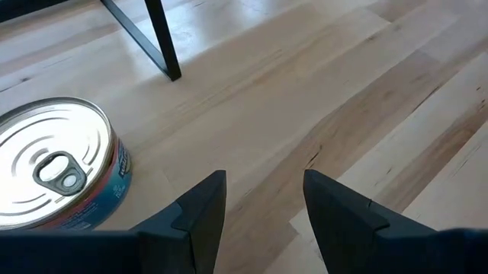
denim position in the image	Denim not visible.
side offset from the fingertips to the black leg @ [165, 46]	Left by 7.6 cm.
